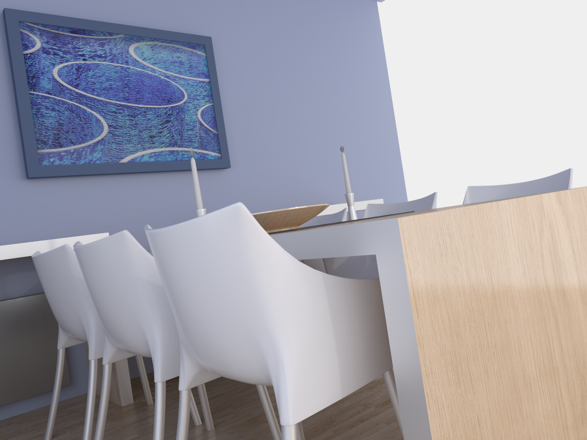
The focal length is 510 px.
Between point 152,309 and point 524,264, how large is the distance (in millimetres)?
986

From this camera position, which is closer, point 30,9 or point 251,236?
point 251,236

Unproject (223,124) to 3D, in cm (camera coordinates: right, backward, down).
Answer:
(-48, -344, -65)

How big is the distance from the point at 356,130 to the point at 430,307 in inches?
139

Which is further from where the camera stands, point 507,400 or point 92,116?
point 92,116

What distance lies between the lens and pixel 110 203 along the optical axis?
9.78 ft

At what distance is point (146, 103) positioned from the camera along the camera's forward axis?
3111 millimetres

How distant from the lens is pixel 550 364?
4.20ft

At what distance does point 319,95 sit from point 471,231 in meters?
3.20

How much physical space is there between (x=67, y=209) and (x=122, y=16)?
4.14ft

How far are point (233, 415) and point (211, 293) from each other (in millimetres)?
1269

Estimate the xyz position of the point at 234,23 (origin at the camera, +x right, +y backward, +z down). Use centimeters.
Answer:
(-43, -369, -143)

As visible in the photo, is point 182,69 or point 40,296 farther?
point 182,69

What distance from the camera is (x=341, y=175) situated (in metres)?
4.21

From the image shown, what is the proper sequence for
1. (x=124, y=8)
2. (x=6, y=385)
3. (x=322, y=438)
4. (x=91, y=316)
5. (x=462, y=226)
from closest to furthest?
(x=462, y=226) → (x=322, y=438) → (x=91, y=316) → (x=6, y=385) → (x=124, y=8)

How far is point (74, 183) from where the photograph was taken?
9.40ft

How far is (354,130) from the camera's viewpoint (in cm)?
436

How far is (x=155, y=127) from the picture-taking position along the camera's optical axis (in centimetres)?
313

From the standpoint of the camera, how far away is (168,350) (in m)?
1.42

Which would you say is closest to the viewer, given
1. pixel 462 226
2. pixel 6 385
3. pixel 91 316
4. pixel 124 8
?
pixel 462 226

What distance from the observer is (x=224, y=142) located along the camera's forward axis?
3.44 metres

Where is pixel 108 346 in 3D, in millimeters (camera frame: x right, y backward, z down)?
(-625, -1714, 426)

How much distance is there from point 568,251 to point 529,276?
9.5 inches
